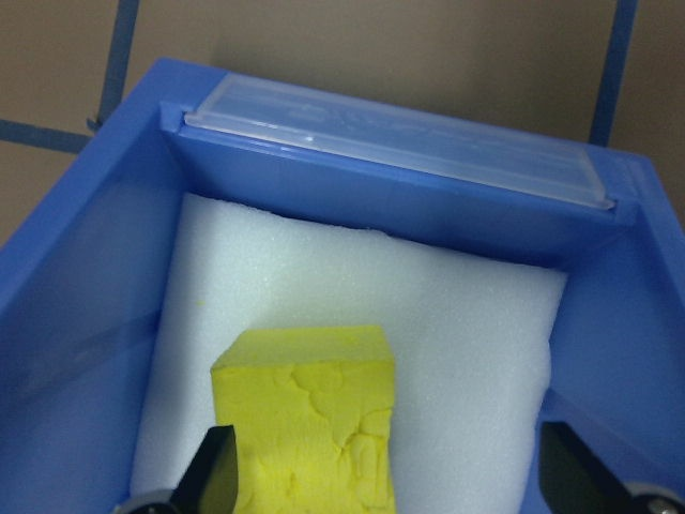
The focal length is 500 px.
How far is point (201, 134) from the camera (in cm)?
17.4
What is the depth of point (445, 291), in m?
0.213
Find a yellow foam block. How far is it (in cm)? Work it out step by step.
Pixel: (305, 395)
Edge pixels: (218, 420), (390, 419)
Size in pixels = √((390 - 218)² + (420 - 419)²) = 172 px
Actual size ≈ 5.3 cm
Depth = focal length × actual size / size in pixels = 500 × 5.3 / 172 = 15.4 cm
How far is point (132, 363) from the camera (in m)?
0.194
